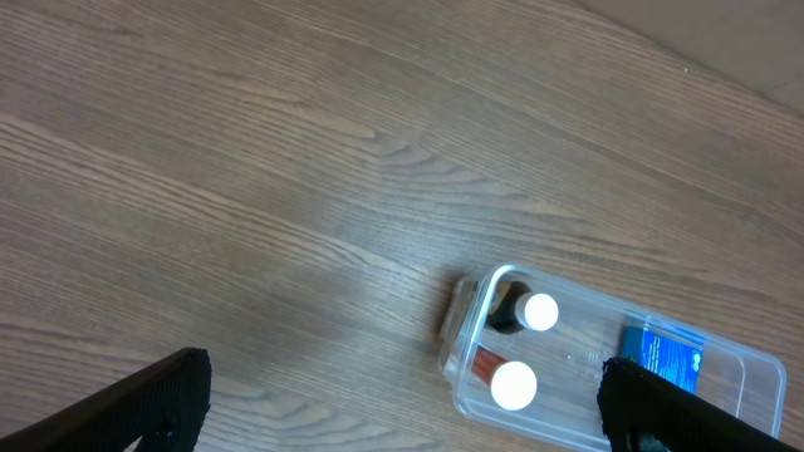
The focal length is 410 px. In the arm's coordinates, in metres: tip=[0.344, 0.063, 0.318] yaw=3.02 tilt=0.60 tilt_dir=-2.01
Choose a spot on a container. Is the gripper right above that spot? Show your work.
Container: pixel (565, 352)
Going straight down, the gripper lands at: (335, 294)
Gap right in the picture ≈ 0.255 m
Gap up in the picture ≈ -0.066 m
Picture right, in the arm's axes = (cos(yaw), sin(yaw)) = (cos(3.02), sin(3.02)) = (-0.993, 0.121)
Picture up, in the arm's axes = (-sin(yaw), cos(yaw)) = (-0.121, -0.993)
Move = gap right × picture right + gap up × picture up = 0.255 × (-0.993, 0.121) + (-0.066) × (-0.121, -0.993) = (-0.245, 0.096) m
New position = tip + move = (0.344, 0.063) + (-0.245, 0.096) = (0.099, 0.159) m
Length of the move = √((-0.245)² + 0.096²) = 0.263 m
Lined up (within 0.02 m)? 0.263 ≥ 0.02, so no
